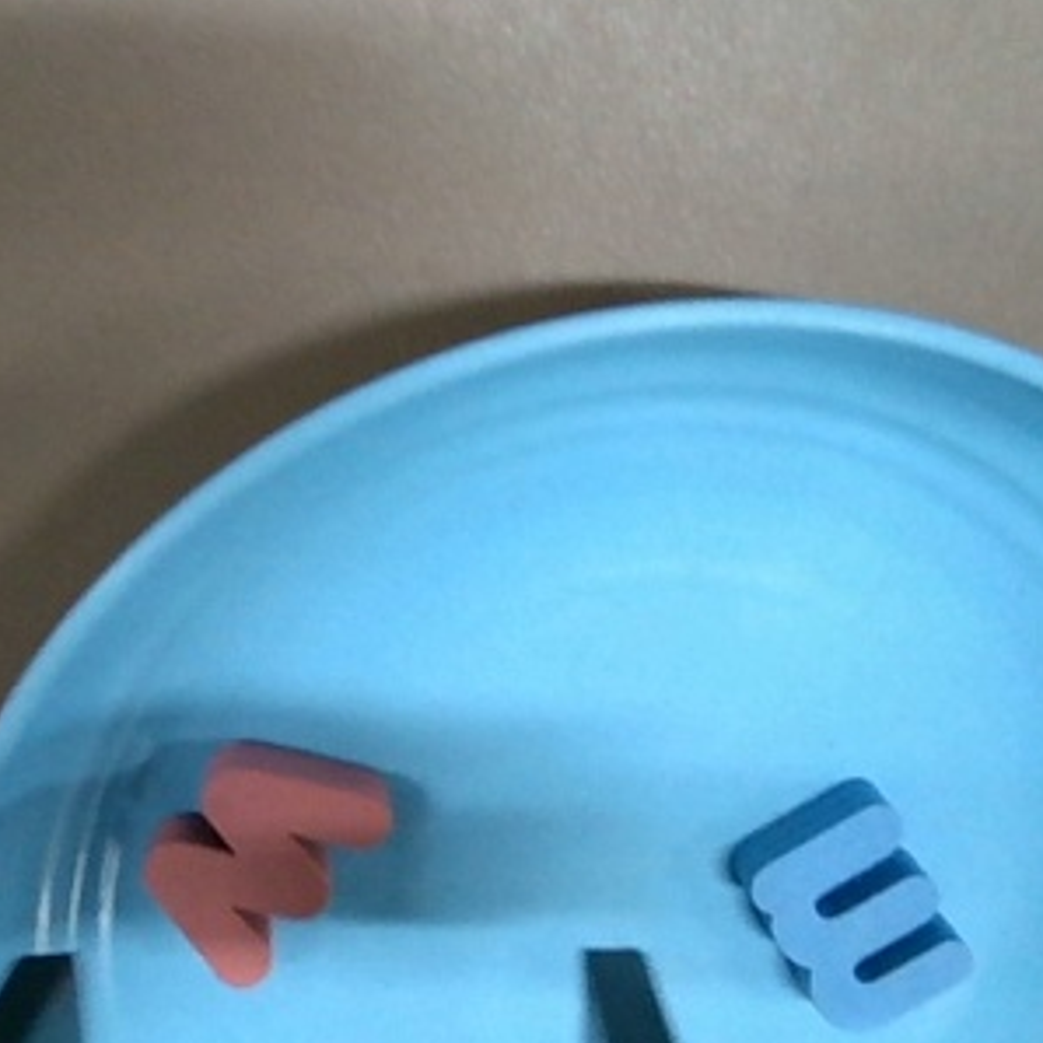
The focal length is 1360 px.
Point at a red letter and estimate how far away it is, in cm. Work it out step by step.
Position in the image: (267, 862)
Edges: (185, 933), (333, 760)
Span in pixels = √((333 - 185)² + (933 - 760)²) = 228 px
Actual span ≈ 3.1 cm
Distance from the camera = focal length · actual span / span in pixels = 1360 · 3.1 / 228 = 18.5 cm
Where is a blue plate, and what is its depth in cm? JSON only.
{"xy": [694, 579], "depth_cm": 18.1}
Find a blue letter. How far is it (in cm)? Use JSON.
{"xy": [852, 908], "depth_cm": 19.3}
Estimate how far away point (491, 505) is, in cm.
17.3
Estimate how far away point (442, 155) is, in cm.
16.5
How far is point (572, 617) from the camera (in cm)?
18.0
